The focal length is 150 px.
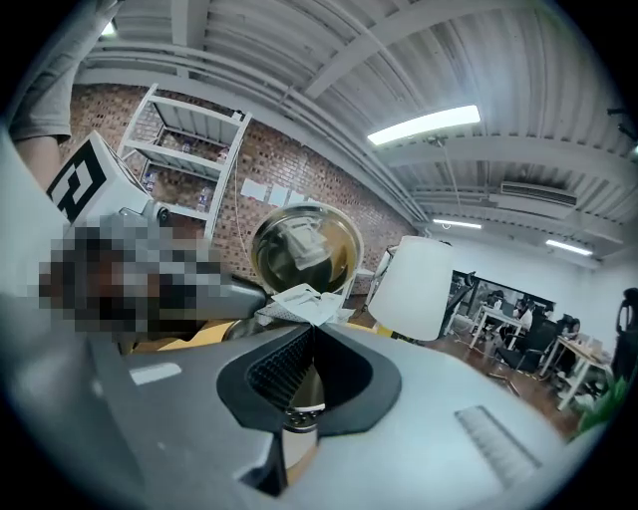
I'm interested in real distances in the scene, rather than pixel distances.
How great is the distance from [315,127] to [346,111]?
0.562m

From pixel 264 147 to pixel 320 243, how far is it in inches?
86.36

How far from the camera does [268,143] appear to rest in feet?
5.720

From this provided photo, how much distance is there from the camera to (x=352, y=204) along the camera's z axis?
277.7cm

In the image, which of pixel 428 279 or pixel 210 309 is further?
pixel 428 279

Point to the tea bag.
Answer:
(300, 301)

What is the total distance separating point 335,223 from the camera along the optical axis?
0.526ft

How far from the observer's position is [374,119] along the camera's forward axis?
67.40 inches

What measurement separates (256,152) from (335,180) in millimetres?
1341

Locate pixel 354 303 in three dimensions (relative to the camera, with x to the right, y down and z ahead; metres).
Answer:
(0.744, 1.020, 2.813)

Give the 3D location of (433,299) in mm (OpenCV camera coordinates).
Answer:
(203, 84, 218)

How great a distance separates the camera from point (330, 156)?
227.3 cm

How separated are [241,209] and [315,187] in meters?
1.161

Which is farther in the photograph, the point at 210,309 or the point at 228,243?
the point at 228,243

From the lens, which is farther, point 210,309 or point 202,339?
point 202,339

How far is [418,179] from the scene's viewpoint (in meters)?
2.838

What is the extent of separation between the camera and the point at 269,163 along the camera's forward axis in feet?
5.991

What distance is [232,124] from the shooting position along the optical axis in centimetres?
98.6
